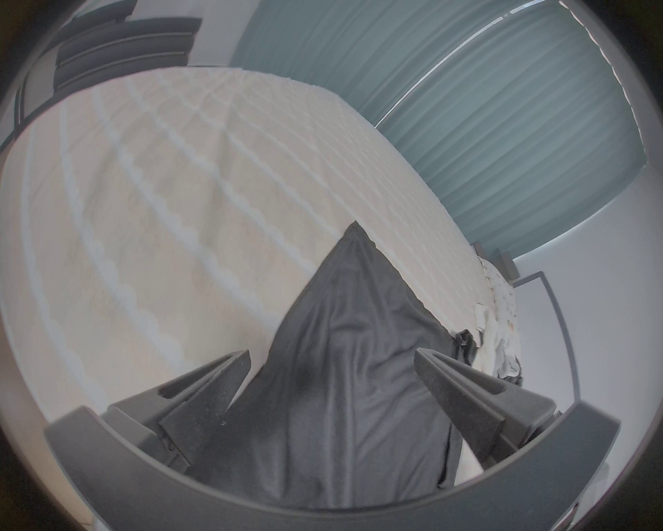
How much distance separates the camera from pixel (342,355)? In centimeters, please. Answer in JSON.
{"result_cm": 18.3}

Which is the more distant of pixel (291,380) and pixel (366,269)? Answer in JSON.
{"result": "pixel (366,269)"}

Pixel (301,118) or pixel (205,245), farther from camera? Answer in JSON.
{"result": "pixel (301,118)"}

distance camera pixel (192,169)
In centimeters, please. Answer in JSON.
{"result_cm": 16.1}

